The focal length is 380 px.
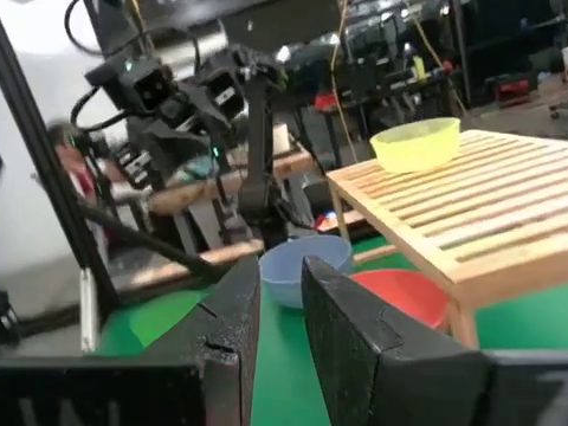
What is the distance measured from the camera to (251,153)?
0.705m

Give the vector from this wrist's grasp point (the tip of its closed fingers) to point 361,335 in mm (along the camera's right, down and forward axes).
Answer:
(12, 3, -42)

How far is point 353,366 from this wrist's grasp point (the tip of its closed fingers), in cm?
4.0

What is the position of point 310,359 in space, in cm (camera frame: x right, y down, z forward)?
(2.9, 16.3, 43.2)

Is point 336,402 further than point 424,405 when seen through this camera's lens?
Yes

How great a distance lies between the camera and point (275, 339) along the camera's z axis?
0.482 m

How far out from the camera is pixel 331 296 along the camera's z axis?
81 mm

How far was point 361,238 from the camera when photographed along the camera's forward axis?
0.668m

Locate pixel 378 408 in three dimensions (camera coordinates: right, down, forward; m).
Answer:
(0.015, 0.032, 0.063)

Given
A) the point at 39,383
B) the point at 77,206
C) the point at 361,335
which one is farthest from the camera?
the point at 77,206

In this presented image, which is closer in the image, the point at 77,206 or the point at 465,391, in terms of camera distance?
the point at 465,391

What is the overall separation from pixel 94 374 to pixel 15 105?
2.546ft

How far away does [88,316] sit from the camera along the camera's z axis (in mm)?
651

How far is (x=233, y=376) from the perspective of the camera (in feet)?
0.173

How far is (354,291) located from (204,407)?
55 millimetres

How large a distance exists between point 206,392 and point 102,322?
28.57 inches

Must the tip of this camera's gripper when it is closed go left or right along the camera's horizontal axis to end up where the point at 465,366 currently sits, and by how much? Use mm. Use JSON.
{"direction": "right", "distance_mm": 18}

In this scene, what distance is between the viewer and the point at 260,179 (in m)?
0.703

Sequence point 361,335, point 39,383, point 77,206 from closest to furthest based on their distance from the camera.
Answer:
1. point 39,383
2. point 361,335
3. point 77,206

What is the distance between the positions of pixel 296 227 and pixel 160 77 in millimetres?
335

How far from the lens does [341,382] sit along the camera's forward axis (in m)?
0.078

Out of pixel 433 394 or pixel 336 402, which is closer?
pixel 433 394

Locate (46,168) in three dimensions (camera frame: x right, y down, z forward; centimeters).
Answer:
(-42.9, -8.0, 65.9)

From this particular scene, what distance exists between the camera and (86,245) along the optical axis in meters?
0.710

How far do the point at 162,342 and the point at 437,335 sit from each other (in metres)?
0.046

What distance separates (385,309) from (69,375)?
0.058 metres

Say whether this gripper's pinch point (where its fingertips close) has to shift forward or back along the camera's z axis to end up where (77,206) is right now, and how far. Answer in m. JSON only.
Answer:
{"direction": "forward", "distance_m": 0.586}
